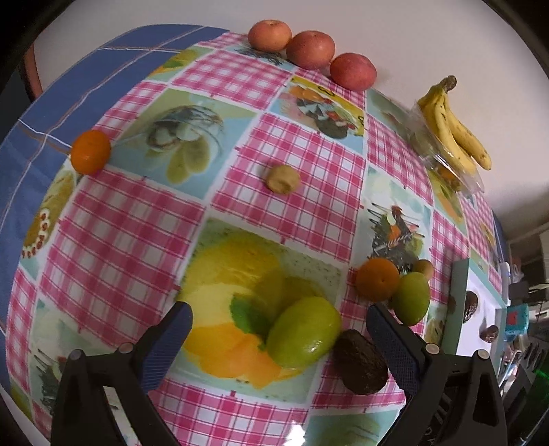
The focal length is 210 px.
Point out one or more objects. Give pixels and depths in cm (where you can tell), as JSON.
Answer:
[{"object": "small tan fruit", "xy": [281, 178], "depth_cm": 15.2}, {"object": "dark avocado", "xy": [360, 361], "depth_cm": 12.2}, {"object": "green fruit", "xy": [304, 332], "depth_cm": 10.9}, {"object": "small orange", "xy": [90, 151]}]

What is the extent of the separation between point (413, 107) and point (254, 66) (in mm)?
270

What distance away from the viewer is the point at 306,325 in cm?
11.1

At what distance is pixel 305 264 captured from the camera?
0.158 m

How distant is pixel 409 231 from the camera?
0.206m

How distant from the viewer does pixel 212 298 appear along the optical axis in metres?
0.131

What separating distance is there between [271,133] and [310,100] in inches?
3.50

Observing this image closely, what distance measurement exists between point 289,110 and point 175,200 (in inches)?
6.13

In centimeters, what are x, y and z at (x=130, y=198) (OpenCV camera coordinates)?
(-11.3, -3.3, 13.1)

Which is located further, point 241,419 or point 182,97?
point 182,97

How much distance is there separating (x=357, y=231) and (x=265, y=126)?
13.4cm

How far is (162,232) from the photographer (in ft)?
0.435

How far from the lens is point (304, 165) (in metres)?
0.185

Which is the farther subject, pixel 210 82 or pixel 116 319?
pixel 210 82

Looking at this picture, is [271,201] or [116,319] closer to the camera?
[116,319]

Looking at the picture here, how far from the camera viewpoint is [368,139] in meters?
0.225

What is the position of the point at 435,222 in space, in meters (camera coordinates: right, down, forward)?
(0.212, -0.025, 0.225)

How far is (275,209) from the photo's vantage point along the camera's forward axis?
0.164 metres
